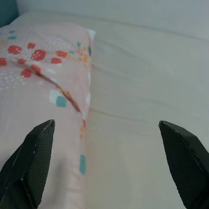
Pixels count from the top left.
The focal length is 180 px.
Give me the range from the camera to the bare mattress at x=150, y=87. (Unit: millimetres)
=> Approx. 537 mm
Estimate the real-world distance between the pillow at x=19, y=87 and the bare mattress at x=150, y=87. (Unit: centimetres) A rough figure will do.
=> Approx. 38 cm
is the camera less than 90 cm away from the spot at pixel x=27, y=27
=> Yes
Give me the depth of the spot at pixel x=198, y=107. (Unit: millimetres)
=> Approx. 515 mm
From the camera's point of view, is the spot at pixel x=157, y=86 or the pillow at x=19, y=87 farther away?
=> The spot at pixel x=157, y=86
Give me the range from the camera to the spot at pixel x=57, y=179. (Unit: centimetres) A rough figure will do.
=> Approx. 24 cm
